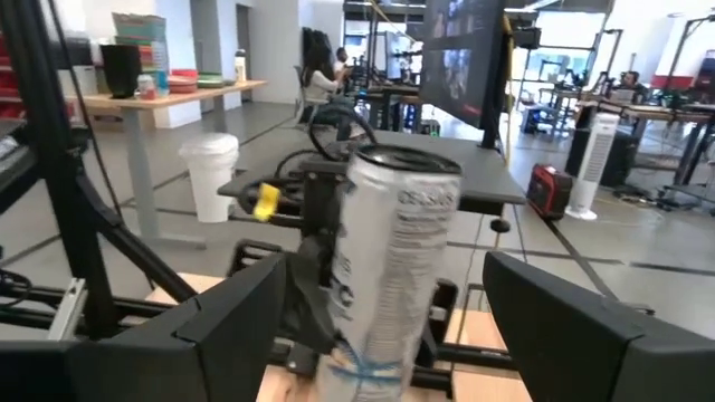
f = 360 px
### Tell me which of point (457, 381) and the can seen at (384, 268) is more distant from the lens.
It's point (457, 381).

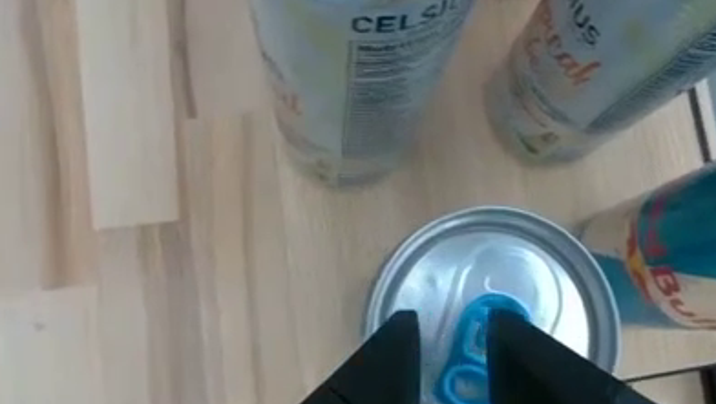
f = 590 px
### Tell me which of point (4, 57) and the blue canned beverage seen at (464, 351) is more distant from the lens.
It's point (4, 57).

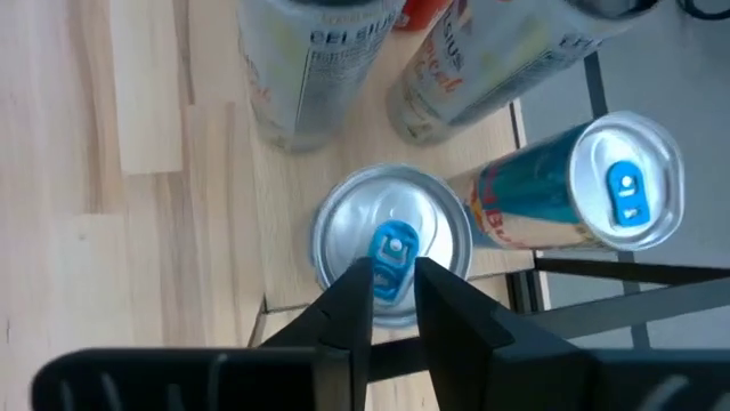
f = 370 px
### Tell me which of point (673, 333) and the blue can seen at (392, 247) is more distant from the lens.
It's point (673, 333).

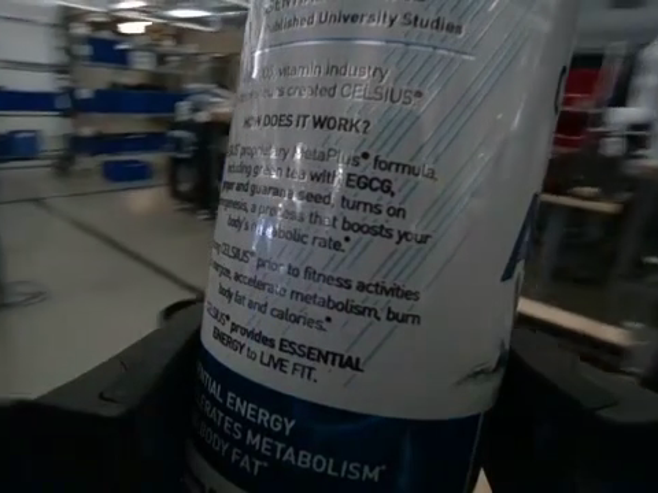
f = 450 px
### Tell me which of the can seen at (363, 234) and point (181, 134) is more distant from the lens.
It's point (181, 134).

